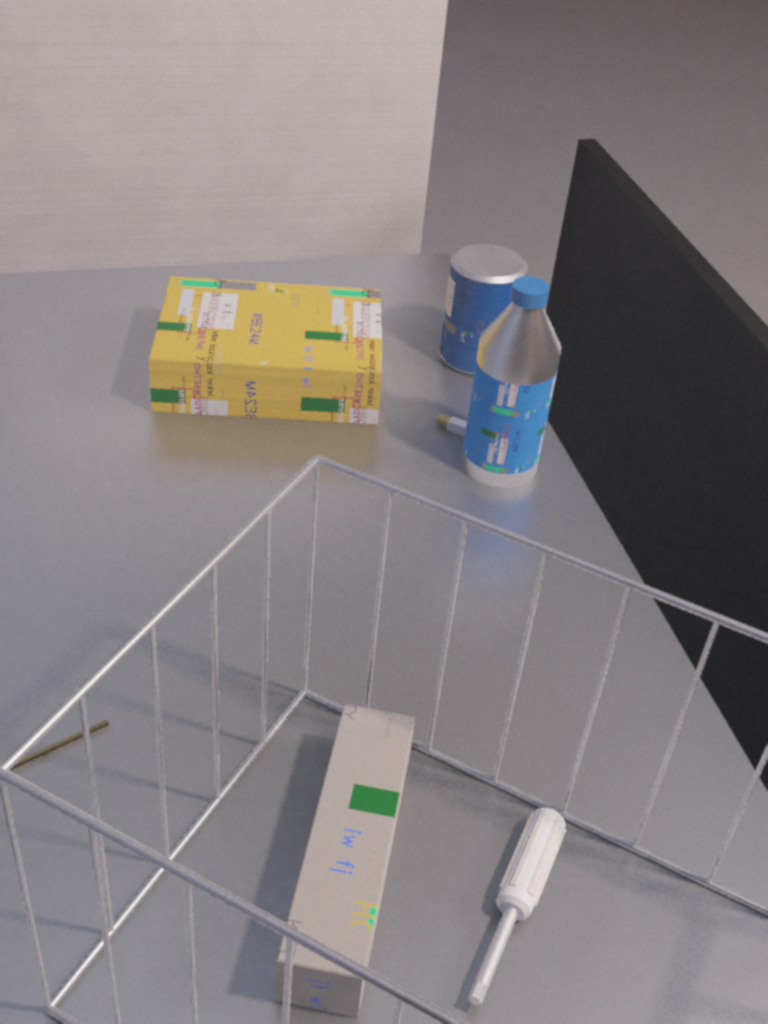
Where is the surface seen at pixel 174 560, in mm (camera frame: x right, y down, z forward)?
(-165, 38, 926)

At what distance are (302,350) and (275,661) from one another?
0.334 meters

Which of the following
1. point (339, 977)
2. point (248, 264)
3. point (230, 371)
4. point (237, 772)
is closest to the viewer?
point (339, 977)

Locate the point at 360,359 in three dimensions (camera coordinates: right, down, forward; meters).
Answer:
(-0.021, -0.138, 1.064)

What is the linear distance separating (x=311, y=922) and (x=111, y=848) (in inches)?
5.90

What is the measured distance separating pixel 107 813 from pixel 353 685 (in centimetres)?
19.4

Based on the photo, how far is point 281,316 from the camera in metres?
1.111

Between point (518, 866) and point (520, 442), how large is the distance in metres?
0.401

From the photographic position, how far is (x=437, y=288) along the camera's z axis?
129.4 cm

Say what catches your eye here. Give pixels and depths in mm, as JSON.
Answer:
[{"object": "box", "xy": [268, 351], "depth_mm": 1062}]

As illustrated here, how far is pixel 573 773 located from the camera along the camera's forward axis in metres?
0.737

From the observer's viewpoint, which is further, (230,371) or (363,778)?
(230,371)

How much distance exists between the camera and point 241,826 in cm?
74.3

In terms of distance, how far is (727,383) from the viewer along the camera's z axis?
41.93 inches

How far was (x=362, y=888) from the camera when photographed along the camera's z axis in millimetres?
666

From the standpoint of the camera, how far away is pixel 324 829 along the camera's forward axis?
27.34 inches

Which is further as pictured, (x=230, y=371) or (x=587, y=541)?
(x=230, y=371)

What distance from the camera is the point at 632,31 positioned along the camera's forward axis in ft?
13.233
